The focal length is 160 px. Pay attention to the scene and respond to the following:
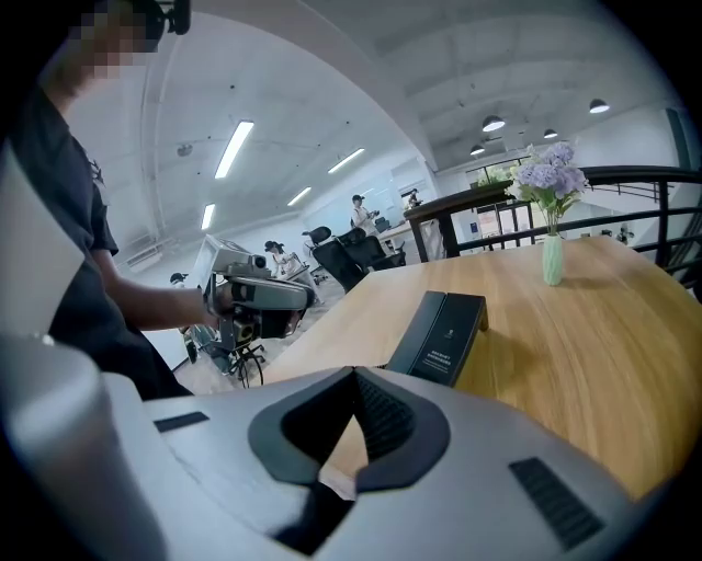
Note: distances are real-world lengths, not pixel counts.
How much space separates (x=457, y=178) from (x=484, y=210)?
4.933 feet

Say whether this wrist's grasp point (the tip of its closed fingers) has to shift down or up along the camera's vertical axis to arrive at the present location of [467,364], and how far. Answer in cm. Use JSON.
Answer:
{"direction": "down", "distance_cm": 9.0}

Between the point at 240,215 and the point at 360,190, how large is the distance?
3802 mm

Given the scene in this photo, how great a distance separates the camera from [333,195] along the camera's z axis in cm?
494.3

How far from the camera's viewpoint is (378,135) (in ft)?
11.40

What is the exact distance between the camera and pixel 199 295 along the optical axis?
20.0 centimetres

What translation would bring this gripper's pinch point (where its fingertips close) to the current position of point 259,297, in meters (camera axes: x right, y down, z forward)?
(-0.098, -0.036, 0.064)

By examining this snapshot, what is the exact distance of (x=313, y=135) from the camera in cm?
297.1

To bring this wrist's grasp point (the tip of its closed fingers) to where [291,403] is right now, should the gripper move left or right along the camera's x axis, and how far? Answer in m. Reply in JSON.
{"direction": "left", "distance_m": 0.018}

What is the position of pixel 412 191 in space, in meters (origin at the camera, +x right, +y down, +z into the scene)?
(1.729, -2.653, 4.288)

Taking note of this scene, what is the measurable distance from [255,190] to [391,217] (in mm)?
4072

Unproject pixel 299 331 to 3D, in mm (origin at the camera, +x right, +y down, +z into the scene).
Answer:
(-838, 771, 2486)

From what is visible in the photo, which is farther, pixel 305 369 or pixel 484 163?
pixel 484 163

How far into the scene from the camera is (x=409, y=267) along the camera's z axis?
78.7 centimetres

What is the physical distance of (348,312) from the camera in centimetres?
62.0

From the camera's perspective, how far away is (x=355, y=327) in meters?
0.51

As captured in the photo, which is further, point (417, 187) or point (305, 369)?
point (417, 187)

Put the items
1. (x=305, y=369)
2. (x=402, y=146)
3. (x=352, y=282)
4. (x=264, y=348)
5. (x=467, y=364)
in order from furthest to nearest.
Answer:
(x=402, y=146) > (x=264, y=348) > (x=352, y=282) > (x=305, y=369) > (x=467, y=364)

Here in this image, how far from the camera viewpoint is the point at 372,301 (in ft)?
2.04

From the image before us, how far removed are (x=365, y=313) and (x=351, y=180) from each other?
5.19 meters

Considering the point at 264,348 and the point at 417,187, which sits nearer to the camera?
the point at 264,348

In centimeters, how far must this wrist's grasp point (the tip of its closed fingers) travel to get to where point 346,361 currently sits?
30.8

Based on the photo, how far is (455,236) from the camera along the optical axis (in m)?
0.69

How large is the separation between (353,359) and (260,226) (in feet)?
18.82

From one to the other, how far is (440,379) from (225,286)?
0.32 meters

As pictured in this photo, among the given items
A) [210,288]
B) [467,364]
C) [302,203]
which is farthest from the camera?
[302,203]

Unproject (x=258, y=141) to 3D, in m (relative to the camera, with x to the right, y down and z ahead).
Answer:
(-1.887, -2.807, 2.432)
